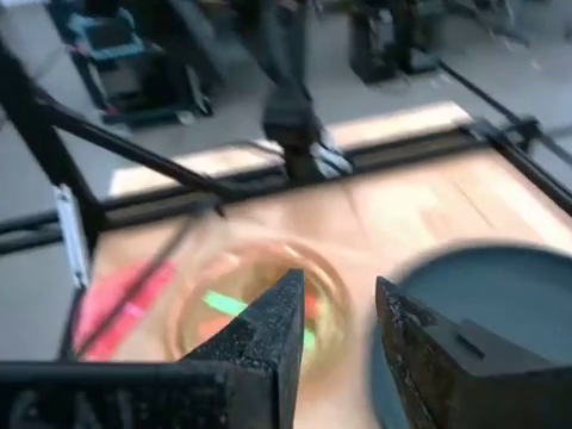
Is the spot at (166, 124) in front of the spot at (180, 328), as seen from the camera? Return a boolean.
false
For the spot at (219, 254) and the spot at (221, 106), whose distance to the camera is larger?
the spot at (221, 106)
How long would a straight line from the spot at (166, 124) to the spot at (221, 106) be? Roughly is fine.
0.4 metres
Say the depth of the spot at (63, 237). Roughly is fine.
0.6 metres
